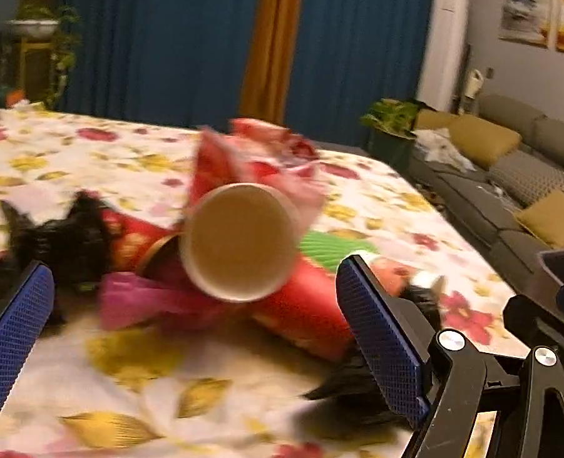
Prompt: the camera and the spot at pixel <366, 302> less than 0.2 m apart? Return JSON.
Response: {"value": true}

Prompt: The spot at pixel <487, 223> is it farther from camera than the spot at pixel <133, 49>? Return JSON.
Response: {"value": false}

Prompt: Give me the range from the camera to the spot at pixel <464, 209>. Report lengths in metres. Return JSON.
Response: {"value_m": 1.86}

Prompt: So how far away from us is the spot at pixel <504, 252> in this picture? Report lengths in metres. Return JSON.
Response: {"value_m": 1.54}

